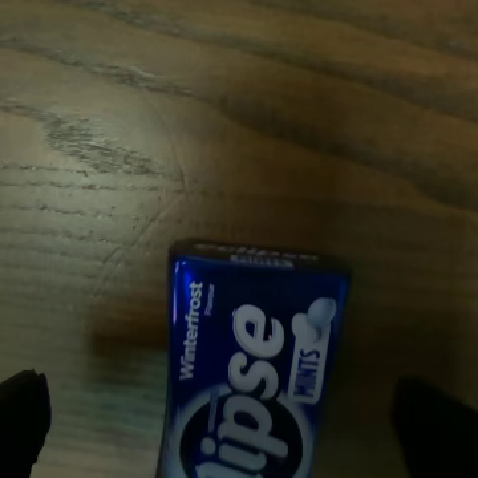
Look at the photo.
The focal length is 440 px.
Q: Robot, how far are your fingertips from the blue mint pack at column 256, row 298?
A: I'd put it at 2.2 centimeters.
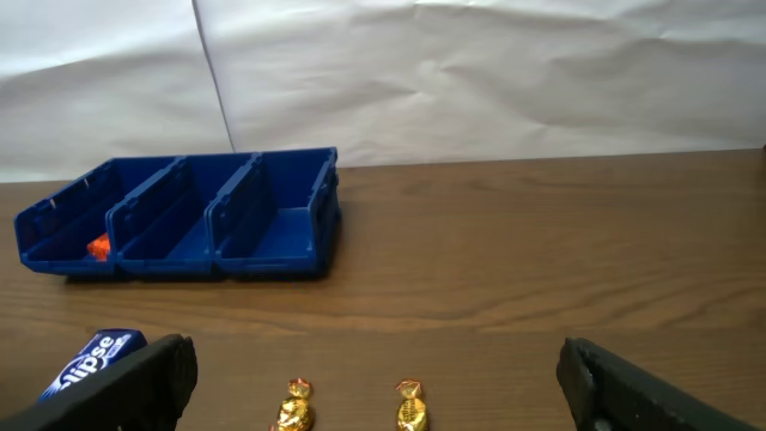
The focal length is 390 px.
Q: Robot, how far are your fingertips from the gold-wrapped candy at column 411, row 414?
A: I'd put it at 17.6 centimeters.
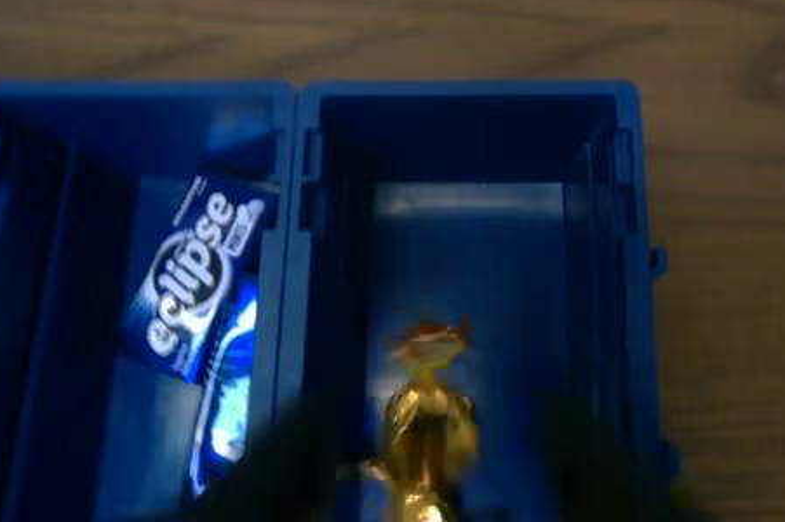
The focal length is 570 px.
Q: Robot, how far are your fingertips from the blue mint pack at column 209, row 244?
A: I'd put it at 14.4 centimeters.
